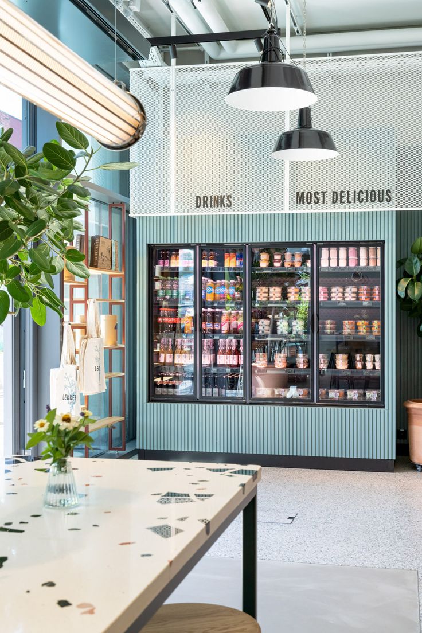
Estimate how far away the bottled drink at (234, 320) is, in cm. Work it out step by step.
Opposite edges: (233, 310), (233, 333)
Actual size ≈ 23.3 cm
Apparent size = 333 − 310 = 23 px
Focal length ≈ 670 px
Distance = focal length × actual size ÷ apparent size = 670 × 23.3 ÷ 23 = 678.7 cm
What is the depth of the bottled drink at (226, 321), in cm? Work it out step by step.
Opposite edges: (225, 310), (225, 333)
Actual size ≈ 24.0 cm
Apparent size = 333 − 310 = 23 px
Distance = focal length × actual size ÷ apparent size = 670 × 24.0 ÷ 23 = 699.1 cm
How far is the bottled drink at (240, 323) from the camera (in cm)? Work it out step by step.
Opposite edges: (240, 310), (240, 333)
Actual size ≈ 23.5 cm
Apparent size = 333 − 310 = 23 px
Distance = focal length × actual size ÷ apparent size = 670 × 23.5 ÷ 23 = 684.6 cm
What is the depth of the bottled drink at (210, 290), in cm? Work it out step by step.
Opposite edges: (210, 279), (210, 301)
Actual size ≈ 22.8 cm
Apparent size = 301 − 279 = 22 px
Distance = focal length × actual size ÷ apparent size = 670 × 22.8 ÷ 22 = 694.4 cm
